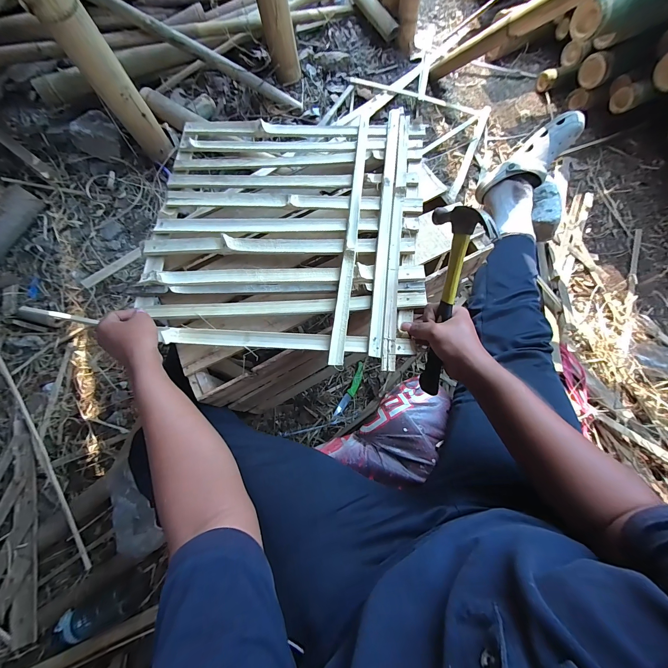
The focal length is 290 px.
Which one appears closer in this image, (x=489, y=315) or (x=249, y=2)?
(x=489, y=315)

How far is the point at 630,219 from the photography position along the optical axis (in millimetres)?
949

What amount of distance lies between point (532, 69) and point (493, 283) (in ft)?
3.563

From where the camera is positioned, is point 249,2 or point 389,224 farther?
point 249,2

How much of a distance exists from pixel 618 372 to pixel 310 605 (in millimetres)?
932

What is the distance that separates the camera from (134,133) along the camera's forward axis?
90.9 cm

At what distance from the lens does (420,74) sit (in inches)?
43.08

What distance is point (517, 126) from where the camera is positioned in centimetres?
107.4

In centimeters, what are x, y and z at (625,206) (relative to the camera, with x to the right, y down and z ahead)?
(94.7, -41.4, 95.7)

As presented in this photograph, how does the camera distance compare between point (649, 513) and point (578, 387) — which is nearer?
point (649, 513)

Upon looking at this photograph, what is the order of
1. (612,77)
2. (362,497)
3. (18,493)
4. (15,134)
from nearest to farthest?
(362,497), (18,493), (612,77), (15,134)

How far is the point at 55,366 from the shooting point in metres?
0.831

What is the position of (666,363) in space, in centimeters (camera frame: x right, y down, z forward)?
(88.4, 7.8, 78.2)

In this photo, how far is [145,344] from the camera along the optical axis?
447 millimetres

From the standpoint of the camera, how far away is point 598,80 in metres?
0.961

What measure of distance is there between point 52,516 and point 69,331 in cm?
48.3

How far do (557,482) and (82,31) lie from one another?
4.157ft

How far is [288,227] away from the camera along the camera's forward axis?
56.5cm

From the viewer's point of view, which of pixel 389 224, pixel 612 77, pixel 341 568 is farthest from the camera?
pixel 612 77

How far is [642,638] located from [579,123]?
37.14 inches

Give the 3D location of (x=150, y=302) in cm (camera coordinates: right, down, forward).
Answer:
(-33.7, -5.9, 54.1)

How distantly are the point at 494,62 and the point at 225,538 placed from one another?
1682 millimetres

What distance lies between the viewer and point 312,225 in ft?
1.822
